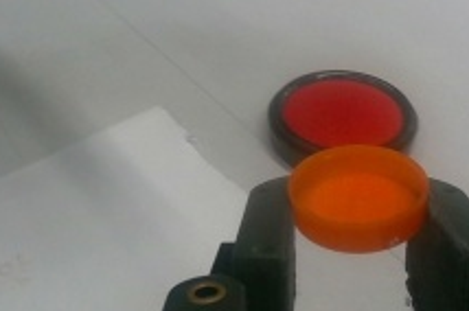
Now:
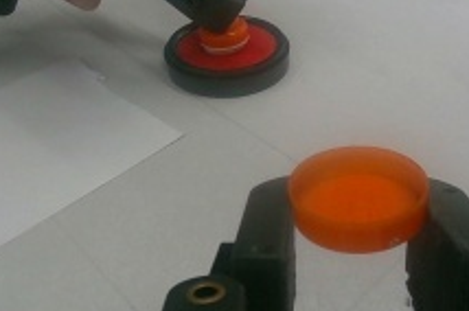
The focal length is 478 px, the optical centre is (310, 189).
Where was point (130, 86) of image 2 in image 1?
[225, 153]
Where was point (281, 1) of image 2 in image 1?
[394, 49]
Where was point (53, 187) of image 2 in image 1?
[136, 296]
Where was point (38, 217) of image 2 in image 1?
out of view
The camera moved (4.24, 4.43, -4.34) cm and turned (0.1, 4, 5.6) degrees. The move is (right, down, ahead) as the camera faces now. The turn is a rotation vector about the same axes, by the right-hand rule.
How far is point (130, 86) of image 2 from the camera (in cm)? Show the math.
Match in image 1: (225, 153)
Lens distortion: small
Corrected for the turn = (225, 153) rotated by (-0.1, -4, -5.6) degrees = (187, 164)
Disparity in y = 164 - 86 = 78 px
Pixels from centre = 164 - 189 = -25 px
Depth = (focal length * move down - pixels from centre * move ahead) / disparity = (478 * 4.43 - (-25) * (-4.34)) / 78 = (2117.54 - 108.5) / 78 = 2009.04 / 78 = 25.8 cm
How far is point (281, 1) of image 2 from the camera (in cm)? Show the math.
Match in image 1: (394, 49)
Lens distortion: small
Corrected for the turn = (394, 49) rotated by (-0.1, -4, -5.6) degrees = (346, 45)
Disparity in x = 346 - 281 = 65 px
Pixels from centre = 346 - 310 = 36 px
Depth = (focal length * move right - pixels from centre * move ahead) / disparity = (478 * 4.24 - 36 * (-4.34)) / 65 = (2026.72 - (-156.24)) / 65 = 2182.96 / 65 = 33.6 cm
